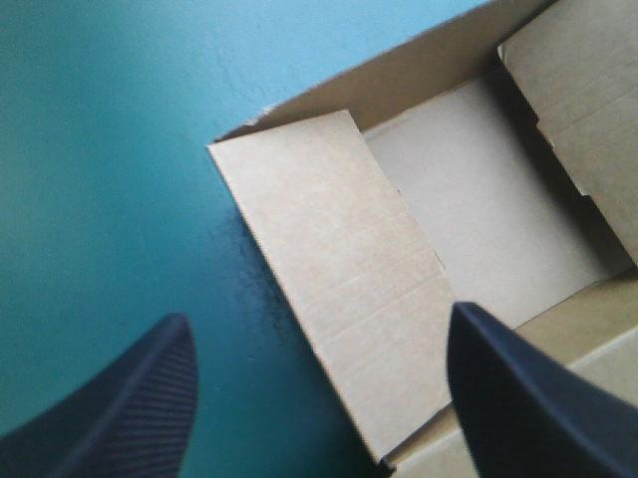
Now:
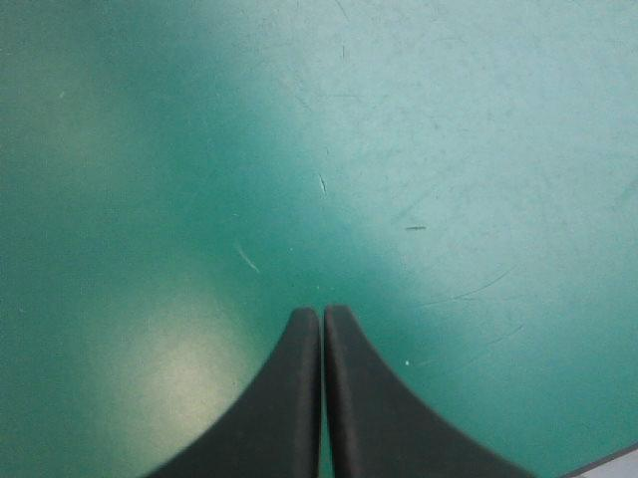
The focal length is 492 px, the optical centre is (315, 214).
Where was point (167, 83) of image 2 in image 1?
out of view
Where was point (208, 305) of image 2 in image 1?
out of view
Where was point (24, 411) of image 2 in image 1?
out of view
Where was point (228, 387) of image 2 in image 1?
out of view
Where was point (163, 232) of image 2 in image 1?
out of view
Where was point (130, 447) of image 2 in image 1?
out of view
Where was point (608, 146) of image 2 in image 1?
out of view
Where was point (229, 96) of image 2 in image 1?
out of view
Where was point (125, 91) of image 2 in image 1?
out of view
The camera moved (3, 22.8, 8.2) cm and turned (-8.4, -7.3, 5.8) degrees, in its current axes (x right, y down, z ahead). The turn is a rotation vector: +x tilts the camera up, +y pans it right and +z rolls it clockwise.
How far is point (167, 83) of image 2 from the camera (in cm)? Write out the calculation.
Same point in image 1: out of view, so can't triangulate
Depth ≈ 27.0 cm
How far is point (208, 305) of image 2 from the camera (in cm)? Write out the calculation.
Same point in image 1: out of view, so can't triangulate
Depth ≈ 25.3 cm
